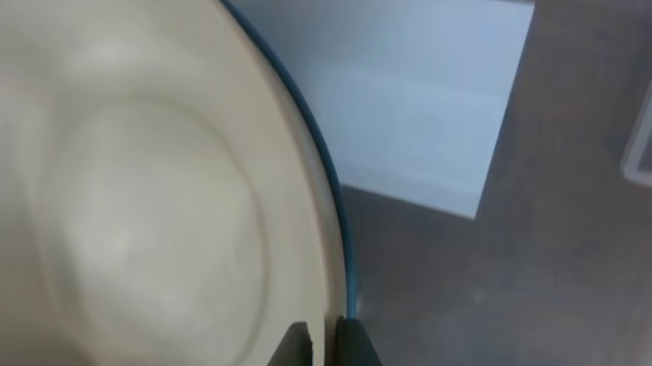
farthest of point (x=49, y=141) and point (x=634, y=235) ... Point (x=49, y=141).
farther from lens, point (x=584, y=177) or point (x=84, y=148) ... Point (x=84, y=148).
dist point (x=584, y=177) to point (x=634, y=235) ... 1.0 inches.
